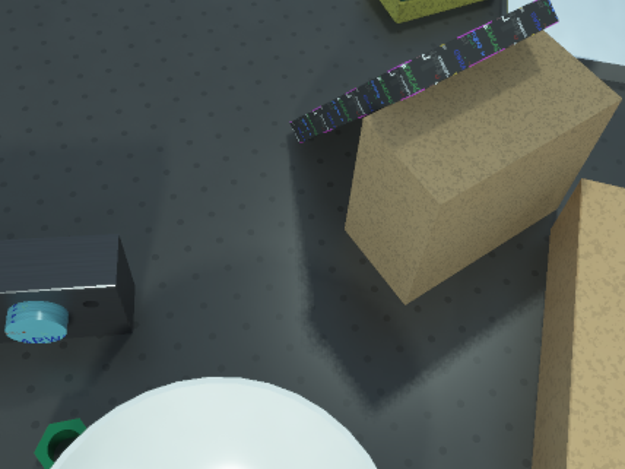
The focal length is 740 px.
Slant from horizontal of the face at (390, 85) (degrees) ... 90
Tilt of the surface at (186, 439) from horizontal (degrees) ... 54
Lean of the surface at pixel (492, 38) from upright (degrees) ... 57
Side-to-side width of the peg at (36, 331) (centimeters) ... 3.0
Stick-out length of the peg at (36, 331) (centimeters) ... 1.0
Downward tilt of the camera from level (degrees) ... 59
